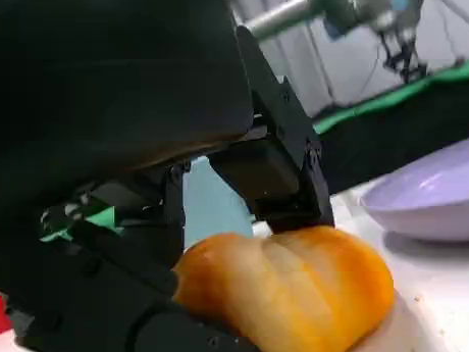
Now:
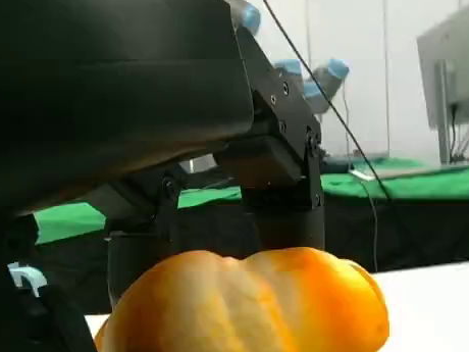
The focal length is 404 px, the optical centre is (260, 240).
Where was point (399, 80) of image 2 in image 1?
out of view
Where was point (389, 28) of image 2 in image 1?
out of view
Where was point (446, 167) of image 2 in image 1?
out of view
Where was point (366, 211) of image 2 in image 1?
out of view
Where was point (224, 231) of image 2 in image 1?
[354, 148]
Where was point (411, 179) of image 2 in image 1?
out of view
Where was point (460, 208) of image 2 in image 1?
out of view
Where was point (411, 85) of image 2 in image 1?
out of view
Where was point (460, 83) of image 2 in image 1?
out of view
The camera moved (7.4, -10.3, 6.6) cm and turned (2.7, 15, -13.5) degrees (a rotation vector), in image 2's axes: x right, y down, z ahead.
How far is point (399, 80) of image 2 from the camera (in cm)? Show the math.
Same point in image 1: out of view, so can't triangulate
Depth by eye ≈ 187.2 cm
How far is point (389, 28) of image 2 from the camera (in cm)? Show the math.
Same point in image 1: out of view, so can't triangulate
Depth by eye ≈ 182.0 cm
